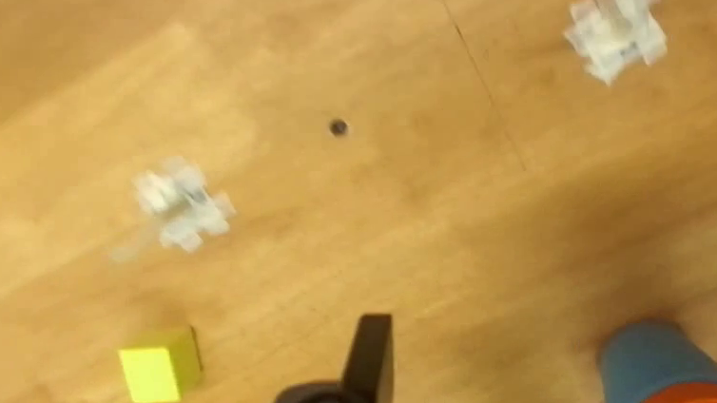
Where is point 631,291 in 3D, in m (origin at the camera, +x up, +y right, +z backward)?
(-0.053, 0.161, -0.393)

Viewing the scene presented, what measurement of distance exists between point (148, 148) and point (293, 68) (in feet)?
0.30

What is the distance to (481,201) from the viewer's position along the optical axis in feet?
1.27

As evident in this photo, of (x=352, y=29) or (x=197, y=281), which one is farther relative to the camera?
(x=197, y=281)

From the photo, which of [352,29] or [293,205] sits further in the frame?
[293,205]

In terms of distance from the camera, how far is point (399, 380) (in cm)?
42.6

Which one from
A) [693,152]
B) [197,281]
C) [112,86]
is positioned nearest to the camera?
[693,152]

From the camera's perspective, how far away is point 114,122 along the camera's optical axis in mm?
397

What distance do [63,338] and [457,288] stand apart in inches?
9.44

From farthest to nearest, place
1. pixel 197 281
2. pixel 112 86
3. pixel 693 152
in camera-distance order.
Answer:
1. pixel 197 281
2. pixel 112 86
3. pixel 693 152

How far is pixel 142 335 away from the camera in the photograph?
434 mm

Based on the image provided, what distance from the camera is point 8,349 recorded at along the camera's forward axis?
0.45 m

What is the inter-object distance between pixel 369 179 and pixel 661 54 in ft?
0.55

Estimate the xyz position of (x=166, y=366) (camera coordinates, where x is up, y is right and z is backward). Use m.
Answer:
(-0.094, -0.108, -0.407)

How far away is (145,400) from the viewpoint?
1.358 feet

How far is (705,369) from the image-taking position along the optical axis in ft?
1.05

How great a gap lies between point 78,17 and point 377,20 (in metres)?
0.15

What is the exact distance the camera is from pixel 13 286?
1.421 ft

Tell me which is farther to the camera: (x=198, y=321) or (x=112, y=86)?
(x=198, y=321)

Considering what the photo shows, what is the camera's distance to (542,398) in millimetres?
419

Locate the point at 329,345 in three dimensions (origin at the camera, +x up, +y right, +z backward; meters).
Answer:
(-0.088, -0.017, -0.424)

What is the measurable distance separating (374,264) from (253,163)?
8.8cm

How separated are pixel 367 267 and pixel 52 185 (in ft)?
0.59
